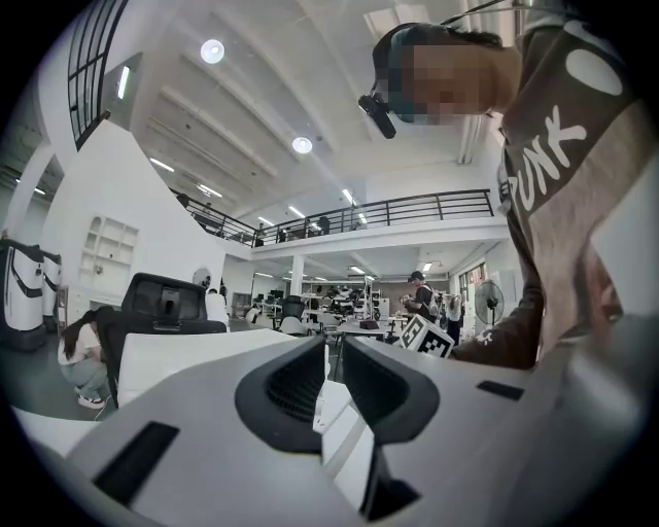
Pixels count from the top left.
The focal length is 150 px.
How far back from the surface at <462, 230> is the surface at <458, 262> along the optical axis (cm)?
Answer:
192 cm
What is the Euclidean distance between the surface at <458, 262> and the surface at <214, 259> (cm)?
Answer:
738 cm
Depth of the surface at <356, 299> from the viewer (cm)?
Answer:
358 cm
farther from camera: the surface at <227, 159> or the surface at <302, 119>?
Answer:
The surface at <227, 159>
